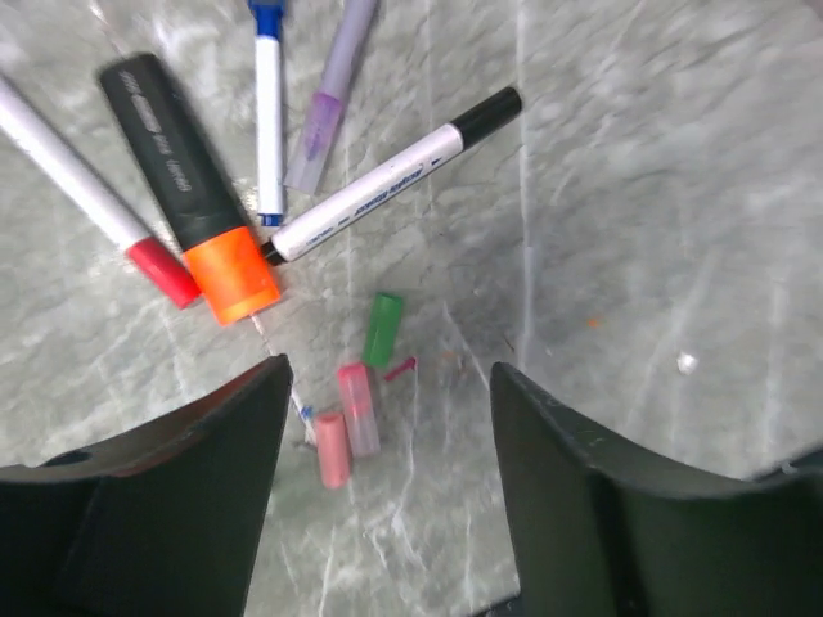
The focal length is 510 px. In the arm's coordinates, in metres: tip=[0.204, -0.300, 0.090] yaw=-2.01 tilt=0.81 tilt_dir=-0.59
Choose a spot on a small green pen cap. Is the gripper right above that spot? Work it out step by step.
Small green pen cap: at (387, 309)
Going straight down, the gripper lands at: (372, 341)
Gap right in the picture: about 0.006 m
Gap up in the picture: about 0.014 m
Picture right, in the arm's axes = (cos(yaw), sin(yaw)) = (cos(-2.01), sin(-2.01)) = (-0.425, -0.905)
Picture up, in the arm's axes = (-sin(yaw), cos(yaw)) = (0.905, -0.425)
Move = gap right * picture right + gap up * picture up = 0.006 * (-0.425, -0.905) + 0.014 * (0.905, -0.425) = (0.010, -0.011) m
Target = tip + move = (0.204, -0.300) + (0.010, -0.011) = (0.214, -0.311) m
Distance to move = sqrt(0.010^2 + (-0.011)^2) = 0.015 m
Lined up (within 0.02 m)? 0.015 < 0.02, so yes
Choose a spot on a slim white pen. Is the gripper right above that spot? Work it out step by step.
Slim white pen: at (313, 228)
Going straight down, the gripper lands at: (372, 341)
Gap right in the picture: about -0.025 m
Gap up in the picture: about 0.046 m
Picture right, in the arm's axes = (cos(yaw), sin(yaw)) = (cos(-2.01), sin(-2.01)) = (-0.425, -0.905)
Picture up, in the arm's axes = (-sin(yaw), cos(yaw)) = (0.905, -0.425)
Move = gap right * picture right + gap up * picture up = -0.025 * (-0.425, -0.905) + 0.046 * (0.905, -0.425) = (0.052, 0.003) m
Target = tip + move = (0.204, -0.300) + (0.052, 0.003) = (0.256, -0.297) m
Distance to move = sqrt(0.052^2 + 0.003^2) = 0.052 m
Lined up (within 0.02 m)? 0.052 >= 0.02, so no
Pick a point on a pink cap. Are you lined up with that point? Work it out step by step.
Pink cap: at (329, 424)
Going straight down, the gripper lands at: (372, 341)
Gap right in the picture: about -0.018 m
Gap up in the picture: about -0.036 m
Picture right, in the arm's axes = (cos(yaw), sin(yaw)) = (cos(-2.01), sin(-2.01)) = (-0.425, -0.905)
Picture up, in the arm's axes = (-sin(yaw), cos(yaw)) = (0.905, -0.425)
Move = gap right * picture right + gap up * picture up = -0.018 * (-0.425, -0.905) + (-0.036) * (0.905, -0.425) = (-0.025, 0.032) m
Target = tip + move = (0.204, -0.300) + (-0.025, 0.032) = (0.179, -0.268) m
Distance to move = sqrt((-0.025)^2 + 0.032^2) = 0.041 m
Lined up (within 0.02 m)? 0.041 >= 0.02, so no
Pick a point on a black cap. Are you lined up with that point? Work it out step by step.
Black cap: at (502, 108)
Going straight down, the gripper lands at: (372, 341)
Gap right in the picture: about 0.052 m
Gap up in the picture: about 0.097 m
Picture right, in the arm's axes = (cos(yaw), sin(yaw)) = (cos(-2.01), sin(-2.01)) = (-0.425, -0.905)
Picture up, in the arm's axes = (-sin(yaw), cos(yaw)) = (0.905, -0.425)
Move = gap right * picture right + gap up * picture up = 0.052 * (-0.425, -0.905) + 0.097 * (0.905, -0.425) = (0.066, -0.088) m
Target = tip + move = (0.204, -0.300) + (0.066, -0.088) = (0.270, -0.388) m
Distance to move = sqrt(0.066^2 + (-0.088)^2) = 0.110 m
Lined up (within 0.02 m)? 0.110 >= 0.02, so no
